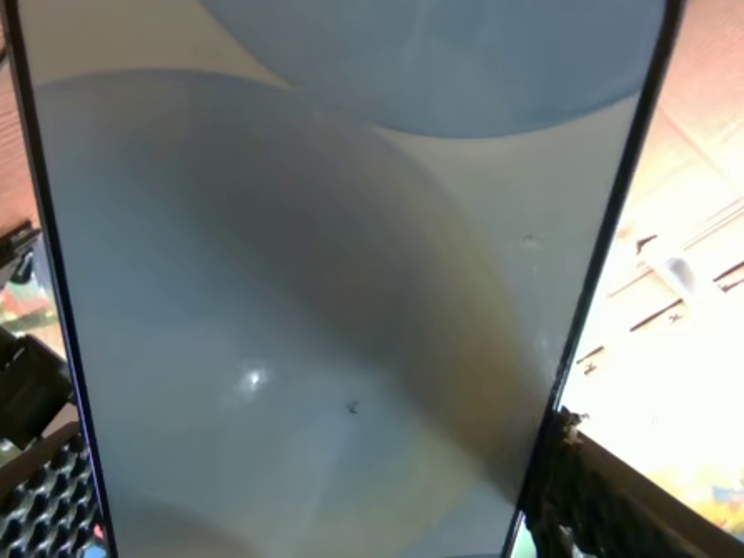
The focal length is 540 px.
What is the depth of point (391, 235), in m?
0.07
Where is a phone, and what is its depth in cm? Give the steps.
Position in the image: (333, 134)
Endpoints: (52, 258), (603, 258)
Size in pixels = 603 - 52 = 551 px
True size ≈ 7.2 cm
Distance = focal length * true size / size in pixels = 540 * 7.2 / 551 = 7.1 cm
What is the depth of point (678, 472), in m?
1.08
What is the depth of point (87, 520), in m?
0.08
